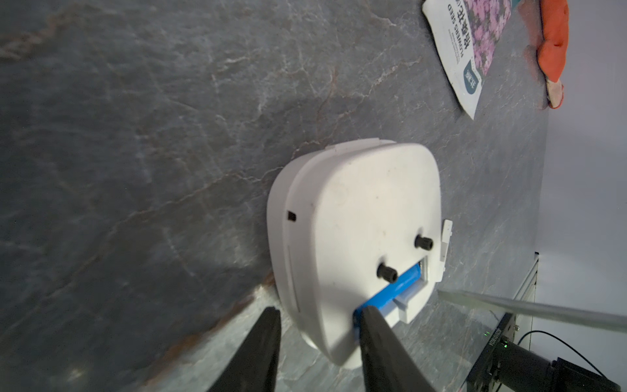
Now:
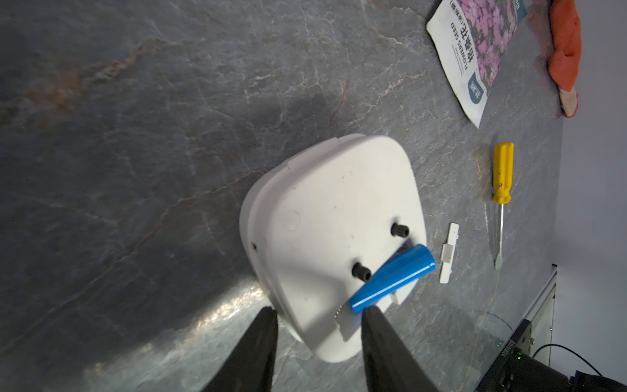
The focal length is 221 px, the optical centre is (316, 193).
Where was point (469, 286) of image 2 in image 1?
[461, 282]
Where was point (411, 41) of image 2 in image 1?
[406, 23]
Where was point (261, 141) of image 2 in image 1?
[235, 138]
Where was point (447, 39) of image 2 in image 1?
[444, 23]
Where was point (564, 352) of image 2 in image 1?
[546, 338]
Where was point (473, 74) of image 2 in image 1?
[469, 63]
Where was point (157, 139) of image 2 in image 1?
[95, 138]
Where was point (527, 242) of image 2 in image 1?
[514, 233]
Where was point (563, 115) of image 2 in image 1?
[549, 106]
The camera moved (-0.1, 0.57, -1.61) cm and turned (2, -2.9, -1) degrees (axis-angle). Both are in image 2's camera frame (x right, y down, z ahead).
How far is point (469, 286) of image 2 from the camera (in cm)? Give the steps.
Same point in image 1: (461, 282)
Lens distortion: small
Without the rotation = (461, 282) rotated by (-2, 2.9, 1) degrees = (478, 297)
Parallax in y = 297 - 286 = 11 px
Pixels from centre = 297 - 193 = 104 px
Depth = (focal length * move down - pixels from centre * move ahead) / parallax = (221 * 0.57 - 104 * (-1.61)) / 11 = (125.97 - (-167.44)) / 11 = 293.41 / 11 = 26.7 cm
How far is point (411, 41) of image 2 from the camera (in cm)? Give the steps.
Same point in image 1: (406, 23)
Lens distortion: small, but non-square pixels can throw off triangulation
Estimated depth ≈ 16.6 cm
